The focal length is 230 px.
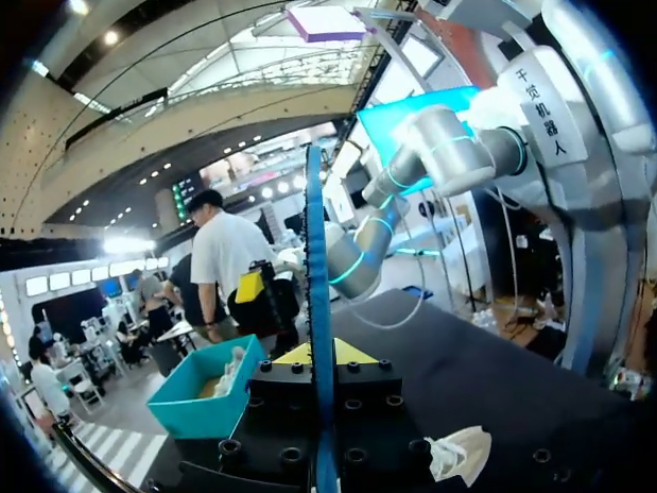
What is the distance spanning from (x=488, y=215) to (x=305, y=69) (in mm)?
5137

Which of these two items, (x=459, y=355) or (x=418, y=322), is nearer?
(x=459, y=355)

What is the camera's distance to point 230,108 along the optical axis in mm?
4458

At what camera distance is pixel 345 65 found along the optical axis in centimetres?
412.0

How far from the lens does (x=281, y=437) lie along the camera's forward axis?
4.9 cm

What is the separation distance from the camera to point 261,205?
20.749ft

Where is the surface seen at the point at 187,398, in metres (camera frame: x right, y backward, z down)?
(-0.478, -0.515, 0.511)

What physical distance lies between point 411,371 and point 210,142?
260.81 inches

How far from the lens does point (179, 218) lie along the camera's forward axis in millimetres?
5743

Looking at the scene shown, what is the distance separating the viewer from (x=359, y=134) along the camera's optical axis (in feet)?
16.504

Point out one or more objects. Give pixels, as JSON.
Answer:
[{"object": "insole", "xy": [318, 311]}]

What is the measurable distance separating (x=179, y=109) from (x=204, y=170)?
2.282 metres

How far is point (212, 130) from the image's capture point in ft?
14.815

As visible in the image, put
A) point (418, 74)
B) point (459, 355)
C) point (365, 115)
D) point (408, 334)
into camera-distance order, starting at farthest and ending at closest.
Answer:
point (418, 74) > point (365, 115) > point (408, 334) > point (459, 355)

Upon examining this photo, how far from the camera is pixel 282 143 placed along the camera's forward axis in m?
6.219

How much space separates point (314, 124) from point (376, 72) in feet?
9.523

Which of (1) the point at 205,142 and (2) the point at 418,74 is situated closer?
(2) the point at 418,74

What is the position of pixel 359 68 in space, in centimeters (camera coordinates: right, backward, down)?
(75.6, -415.0, -431.8)
